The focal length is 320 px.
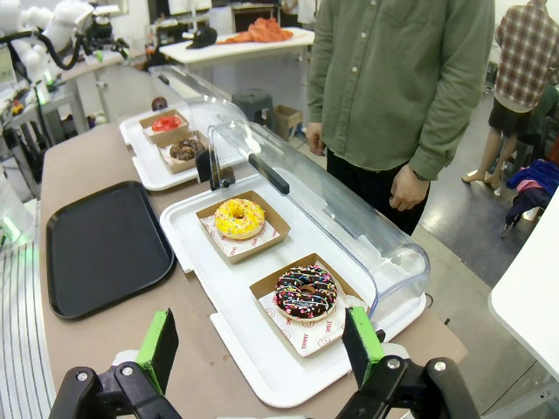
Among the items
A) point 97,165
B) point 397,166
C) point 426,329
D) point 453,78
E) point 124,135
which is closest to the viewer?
point 426,329

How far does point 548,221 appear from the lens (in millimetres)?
603

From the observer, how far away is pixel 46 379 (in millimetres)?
466

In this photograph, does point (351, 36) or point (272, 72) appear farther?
point (272, 72)

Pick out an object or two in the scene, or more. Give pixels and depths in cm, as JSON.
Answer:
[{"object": "black tray", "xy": [104, 243], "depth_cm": 58.2}, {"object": "multicoloured-sprinkle donut", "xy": [307, 292], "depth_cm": 45.2}]

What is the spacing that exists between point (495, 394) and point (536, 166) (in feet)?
5.313

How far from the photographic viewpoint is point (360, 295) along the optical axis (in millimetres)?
486

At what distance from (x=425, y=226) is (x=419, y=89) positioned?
4.434 ft

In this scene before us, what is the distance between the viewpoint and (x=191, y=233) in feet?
1.946

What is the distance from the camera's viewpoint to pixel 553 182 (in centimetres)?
163.0

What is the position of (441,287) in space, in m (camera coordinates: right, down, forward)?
(0.809, 0.360, 1.419)

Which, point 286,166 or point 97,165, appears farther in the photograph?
point 97,165

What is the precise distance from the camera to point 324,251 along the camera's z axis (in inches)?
21.80

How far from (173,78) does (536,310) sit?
986 millimetres

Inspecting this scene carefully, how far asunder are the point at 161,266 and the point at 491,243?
1828mm

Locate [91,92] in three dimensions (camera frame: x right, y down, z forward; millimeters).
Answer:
(-1787, -1163, 2470)

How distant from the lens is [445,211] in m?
1.810

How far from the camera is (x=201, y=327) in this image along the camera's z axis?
45.6 centimetres
